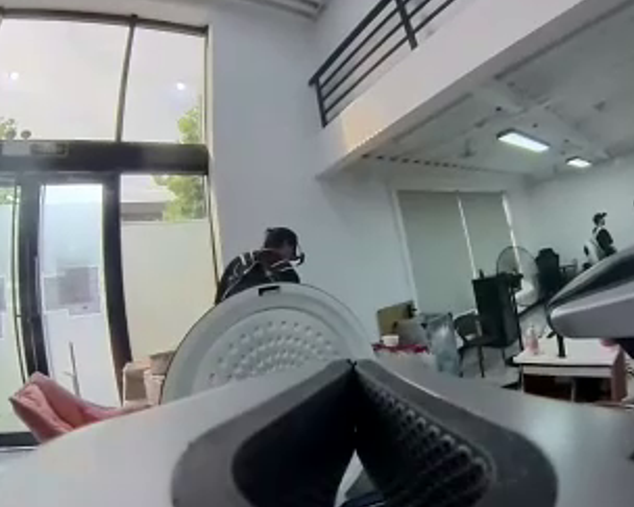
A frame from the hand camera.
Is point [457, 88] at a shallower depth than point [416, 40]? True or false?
true
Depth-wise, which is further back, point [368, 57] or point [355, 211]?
point [355, 211]
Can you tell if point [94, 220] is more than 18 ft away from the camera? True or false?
false
